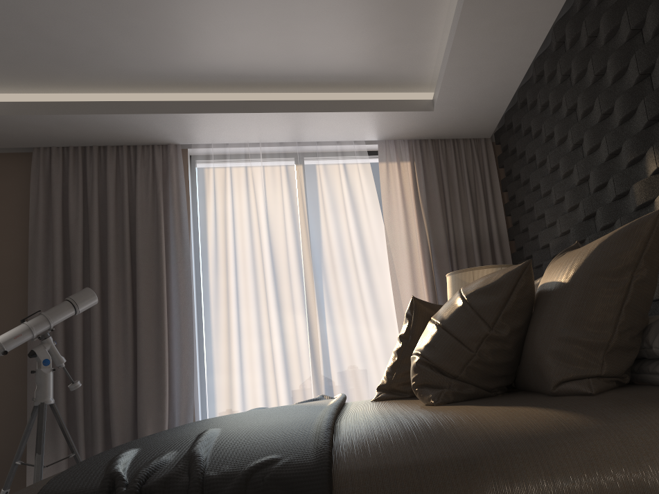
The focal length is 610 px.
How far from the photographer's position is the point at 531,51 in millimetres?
3550

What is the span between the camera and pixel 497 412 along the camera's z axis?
1.41m

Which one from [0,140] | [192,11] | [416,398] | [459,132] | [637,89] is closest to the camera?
[416,398]

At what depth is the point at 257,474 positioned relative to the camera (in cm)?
120

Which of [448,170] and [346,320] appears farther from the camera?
[448,170]

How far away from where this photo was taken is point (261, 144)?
15.5 feet

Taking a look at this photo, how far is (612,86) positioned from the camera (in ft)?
8.66

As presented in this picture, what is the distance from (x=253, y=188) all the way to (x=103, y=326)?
55.3 inches

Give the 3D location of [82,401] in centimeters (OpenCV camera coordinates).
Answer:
(-158, 100, 414)

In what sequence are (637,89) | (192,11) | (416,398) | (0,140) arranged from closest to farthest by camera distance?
(416,398), (637,89), (192,11), (0,140)

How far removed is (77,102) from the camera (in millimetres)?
4078

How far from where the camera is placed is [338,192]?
4723 mm

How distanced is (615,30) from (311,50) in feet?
6.02

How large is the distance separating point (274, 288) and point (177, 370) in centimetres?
87

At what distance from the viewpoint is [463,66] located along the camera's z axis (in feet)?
12.1

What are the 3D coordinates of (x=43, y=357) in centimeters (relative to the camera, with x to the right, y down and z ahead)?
(-160, 63, 365)

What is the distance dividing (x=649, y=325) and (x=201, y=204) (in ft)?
11.6

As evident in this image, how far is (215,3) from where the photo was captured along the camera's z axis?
326 centimetres

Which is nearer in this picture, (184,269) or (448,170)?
(184,269)

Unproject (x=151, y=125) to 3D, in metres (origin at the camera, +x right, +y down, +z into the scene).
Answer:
(-1.19, -0.82, 4.28)

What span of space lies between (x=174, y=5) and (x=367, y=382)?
2774 mm

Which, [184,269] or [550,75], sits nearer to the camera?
[550,75]

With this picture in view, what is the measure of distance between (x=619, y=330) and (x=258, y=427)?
97 cm
